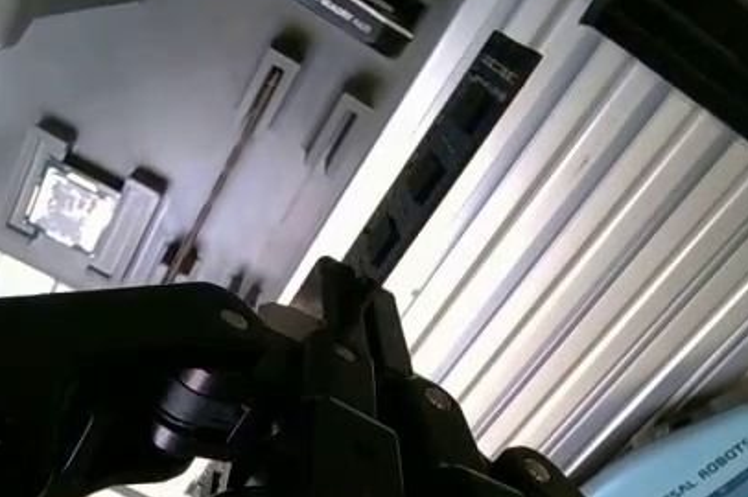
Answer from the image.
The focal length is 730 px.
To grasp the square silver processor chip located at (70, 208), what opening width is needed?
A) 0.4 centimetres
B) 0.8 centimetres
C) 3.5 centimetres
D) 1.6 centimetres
C)

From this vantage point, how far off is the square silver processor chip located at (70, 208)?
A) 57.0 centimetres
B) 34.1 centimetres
B)

